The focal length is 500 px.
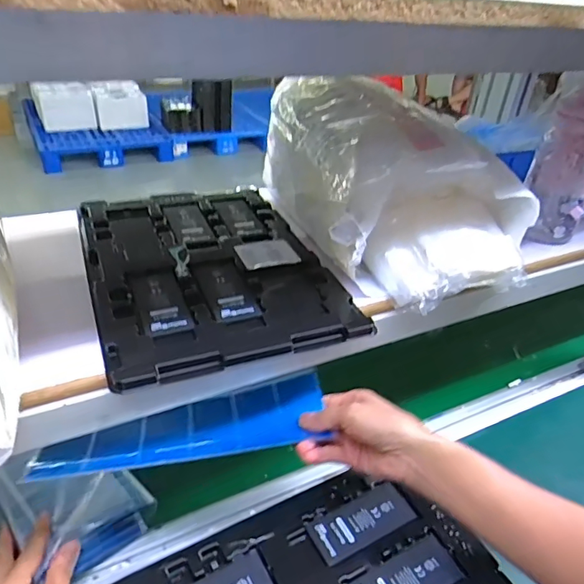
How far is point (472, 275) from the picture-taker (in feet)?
1.604

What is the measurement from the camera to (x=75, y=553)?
0.461 meters

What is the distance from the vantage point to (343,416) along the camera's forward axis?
439 mm

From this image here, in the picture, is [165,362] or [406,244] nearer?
[165,362]

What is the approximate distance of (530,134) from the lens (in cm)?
72.8

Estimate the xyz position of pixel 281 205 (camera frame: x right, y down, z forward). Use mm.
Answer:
(-13, -109, 640)

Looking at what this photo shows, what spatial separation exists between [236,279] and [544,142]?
15.85 inches

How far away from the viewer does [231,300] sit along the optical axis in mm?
475

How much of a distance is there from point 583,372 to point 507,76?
0.491 metres

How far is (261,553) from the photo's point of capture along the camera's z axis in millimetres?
422

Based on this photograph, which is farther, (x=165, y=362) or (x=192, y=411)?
(x=192, y=411)

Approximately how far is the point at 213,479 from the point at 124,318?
0.244 m

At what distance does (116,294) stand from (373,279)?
250 millimetres

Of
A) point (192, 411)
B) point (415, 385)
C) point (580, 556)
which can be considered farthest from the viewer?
point (415, 385)

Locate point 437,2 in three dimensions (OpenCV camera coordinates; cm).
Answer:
(8.6, -17.0, 29.9)

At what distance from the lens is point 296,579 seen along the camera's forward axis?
1.331ft

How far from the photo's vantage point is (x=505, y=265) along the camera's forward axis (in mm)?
529

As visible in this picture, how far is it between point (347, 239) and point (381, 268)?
0.217ft

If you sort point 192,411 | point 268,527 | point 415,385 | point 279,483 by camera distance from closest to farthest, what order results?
point 268,527, point 192,411, point 279,483, point 415,385

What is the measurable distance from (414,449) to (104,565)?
1.107ft

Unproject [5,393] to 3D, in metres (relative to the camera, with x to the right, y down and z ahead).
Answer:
(-0.186, 0.066, 0.331)

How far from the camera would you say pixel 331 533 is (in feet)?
1.450

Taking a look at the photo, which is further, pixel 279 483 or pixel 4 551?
pixel 279 483
